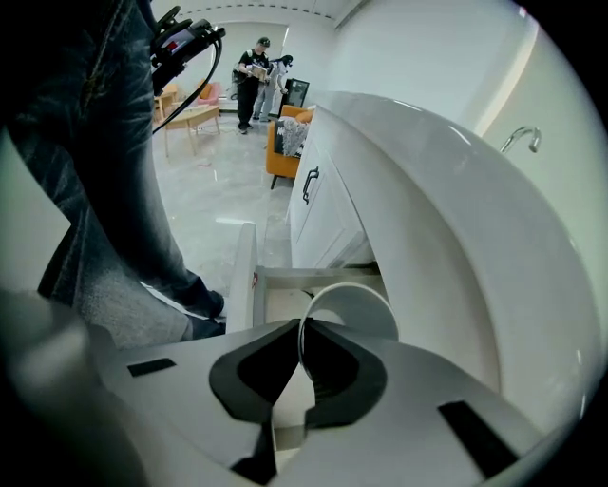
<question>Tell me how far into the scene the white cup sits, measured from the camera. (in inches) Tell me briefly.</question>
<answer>4.8 inches or so.</answer>
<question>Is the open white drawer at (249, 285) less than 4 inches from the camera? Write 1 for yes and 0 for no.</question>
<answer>0</answer>
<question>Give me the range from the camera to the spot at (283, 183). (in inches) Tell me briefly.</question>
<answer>Roughly 50.6 inches from the viewpoint.</answer>
